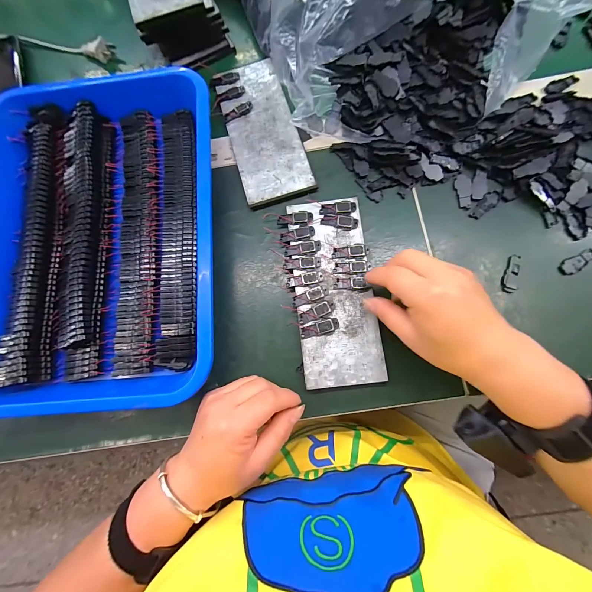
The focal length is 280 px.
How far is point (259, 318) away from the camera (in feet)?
0.992

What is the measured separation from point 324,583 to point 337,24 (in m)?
0.437

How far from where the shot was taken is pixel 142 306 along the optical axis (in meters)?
0.295

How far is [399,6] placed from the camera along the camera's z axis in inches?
10.31

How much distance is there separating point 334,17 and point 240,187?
17.5 cm

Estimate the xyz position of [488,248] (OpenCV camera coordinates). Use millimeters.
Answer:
(203, -50, 299)

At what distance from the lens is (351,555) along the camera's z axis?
0.627ft

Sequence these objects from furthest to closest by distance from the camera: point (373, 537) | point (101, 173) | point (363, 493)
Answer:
point (101, 173) > point (363, 493) > point (373, 537)

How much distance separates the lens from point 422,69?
0.325 meters

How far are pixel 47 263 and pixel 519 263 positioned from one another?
19.62 inches

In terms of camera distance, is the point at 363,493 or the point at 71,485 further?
the point at 71,485

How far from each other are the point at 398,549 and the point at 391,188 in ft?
1.052

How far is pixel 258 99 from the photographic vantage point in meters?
0.351

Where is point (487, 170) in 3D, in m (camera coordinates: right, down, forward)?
(0.211, -0.139, 0.312)

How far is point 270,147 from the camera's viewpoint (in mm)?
334

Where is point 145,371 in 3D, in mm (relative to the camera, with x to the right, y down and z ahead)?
(-152, 77, 285)

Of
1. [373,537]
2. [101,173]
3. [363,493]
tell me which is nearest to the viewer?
[373,537]

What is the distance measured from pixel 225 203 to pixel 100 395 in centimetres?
23.5

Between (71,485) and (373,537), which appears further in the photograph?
(71,485)

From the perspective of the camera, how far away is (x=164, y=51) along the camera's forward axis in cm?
36.2

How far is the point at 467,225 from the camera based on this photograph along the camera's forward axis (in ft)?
1.004

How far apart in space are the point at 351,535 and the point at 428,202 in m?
0.315

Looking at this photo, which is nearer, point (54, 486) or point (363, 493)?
point (363, 493)
